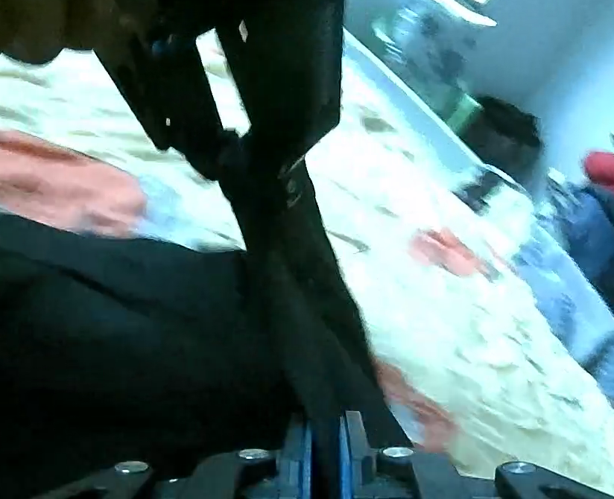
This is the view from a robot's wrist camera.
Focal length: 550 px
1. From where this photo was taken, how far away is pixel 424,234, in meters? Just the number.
0.613
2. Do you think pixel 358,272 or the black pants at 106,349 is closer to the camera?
black pants at 106,349
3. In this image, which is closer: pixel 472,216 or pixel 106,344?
pixel 106,344
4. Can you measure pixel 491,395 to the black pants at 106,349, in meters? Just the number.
0.309
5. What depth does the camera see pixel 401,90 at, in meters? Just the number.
1.311
